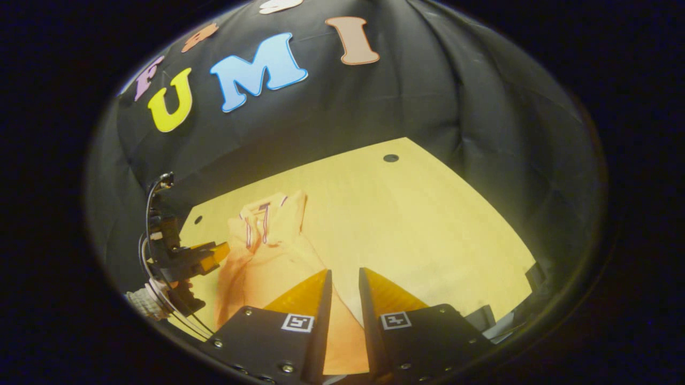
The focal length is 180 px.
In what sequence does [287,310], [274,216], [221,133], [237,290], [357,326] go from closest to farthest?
[287,310]
[357,326]
[237,290]
[274,216]
[221,133]

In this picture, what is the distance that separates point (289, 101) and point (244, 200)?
0.47 metres

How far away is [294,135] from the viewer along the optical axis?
0.62 m

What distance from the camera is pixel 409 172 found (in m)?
0.48

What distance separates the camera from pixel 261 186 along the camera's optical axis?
0.66 m

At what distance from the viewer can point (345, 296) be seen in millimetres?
249

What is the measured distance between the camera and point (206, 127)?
505 mm

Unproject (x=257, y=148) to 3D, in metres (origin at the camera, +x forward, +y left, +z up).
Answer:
(0.621, 0.357, 0.226)

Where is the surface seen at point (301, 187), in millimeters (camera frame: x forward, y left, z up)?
(570, 144, 35)

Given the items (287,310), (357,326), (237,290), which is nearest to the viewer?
(287,310)

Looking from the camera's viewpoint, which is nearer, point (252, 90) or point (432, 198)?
point (432, 198)

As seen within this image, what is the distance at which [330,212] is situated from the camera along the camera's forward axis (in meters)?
0.44

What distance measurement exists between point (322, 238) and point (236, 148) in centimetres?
57.5

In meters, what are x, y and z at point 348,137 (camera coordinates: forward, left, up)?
(0.666, -0.020, 0.277)

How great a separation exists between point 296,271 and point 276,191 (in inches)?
14.87

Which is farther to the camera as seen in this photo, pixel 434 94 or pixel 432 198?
pixel 434 94

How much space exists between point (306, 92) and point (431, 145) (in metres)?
0.60

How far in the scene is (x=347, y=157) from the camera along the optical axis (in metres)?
0.66

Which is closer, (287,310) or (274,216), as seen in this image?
(287,310)

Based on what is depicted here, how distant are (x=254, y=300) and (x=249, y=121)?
676 millimetres

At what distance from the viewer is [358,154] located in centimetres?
65.6

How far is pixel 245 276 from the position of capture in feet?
1.02

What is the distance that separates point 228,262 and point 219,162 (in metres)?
0.53
